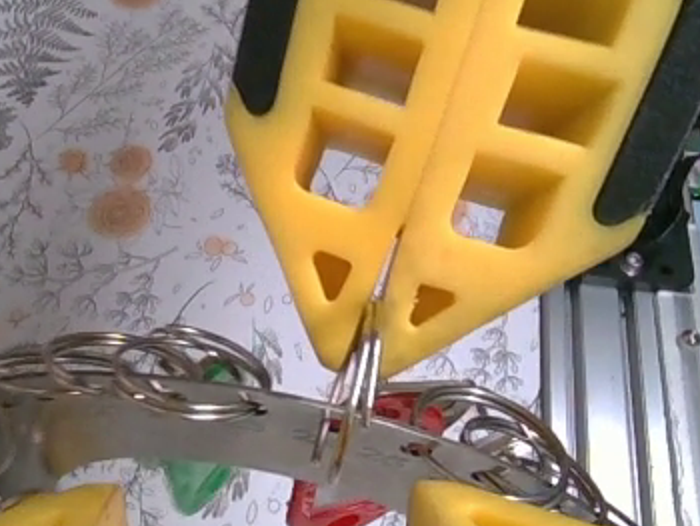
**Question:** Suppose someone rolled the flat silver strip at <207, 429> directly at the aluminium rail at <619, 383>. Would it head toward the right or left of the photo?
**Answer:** Right.

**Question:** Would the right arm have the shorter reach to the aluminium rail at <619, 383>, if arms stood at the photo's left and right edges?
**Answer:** Yes.

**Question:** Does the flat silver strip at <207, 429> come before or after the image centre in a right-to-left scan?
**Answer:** After.

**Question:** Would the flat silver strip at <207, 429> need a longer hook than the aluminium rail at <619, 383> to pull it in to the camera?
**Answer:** No.

